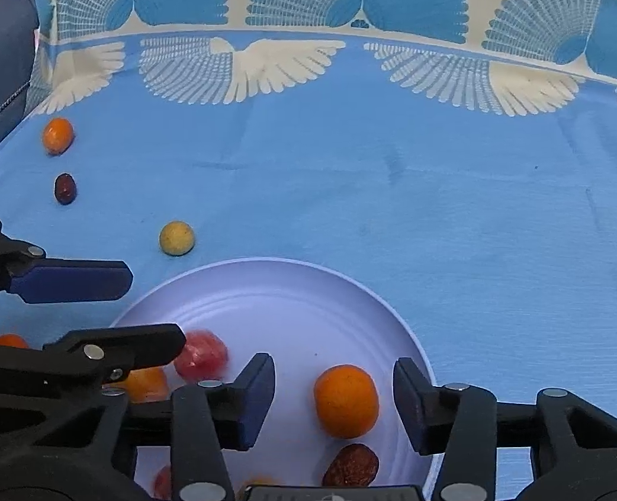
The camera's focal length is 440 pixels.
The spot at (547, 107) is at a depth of 17 inches.
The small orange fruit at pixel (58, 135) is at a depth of 17 inches.
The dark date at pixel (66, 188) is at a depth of 15 inches.
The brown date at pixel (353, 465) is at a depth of 8 inches.
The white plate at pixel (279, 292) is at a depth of 11 inches.
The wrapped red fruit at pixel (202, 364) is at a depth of 9 inches.
